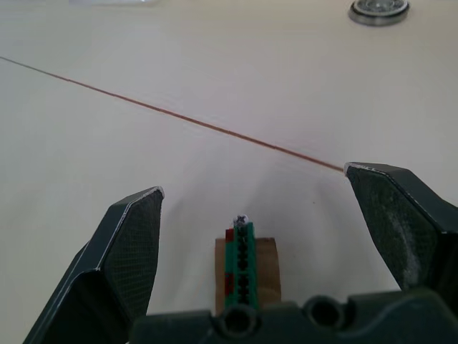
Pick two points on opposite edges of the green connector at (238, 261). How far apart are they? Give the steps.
Physical size: about 1.1 cm
Opposite edges: (224, 261), (255, 262)
Size in pixels = sqrt((255 - 224)^2 + (262 - 261)^2) = 31 px
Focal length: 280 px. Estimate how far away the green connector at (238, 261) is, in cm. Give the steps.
Depth = focal length * physical size / size in pixels = 280 * 1.1 / 31 = 9.9 cm
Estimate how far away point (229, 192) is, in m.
0.144
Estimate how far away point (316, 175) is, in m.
0.141
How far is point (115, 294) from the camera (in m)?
0.062
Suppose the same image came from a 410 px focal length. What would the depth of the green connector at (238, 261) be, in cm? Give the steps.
Depth = focal length * physical size / size in pixels = 410 * 1.1 / 31 = 14.5 cm
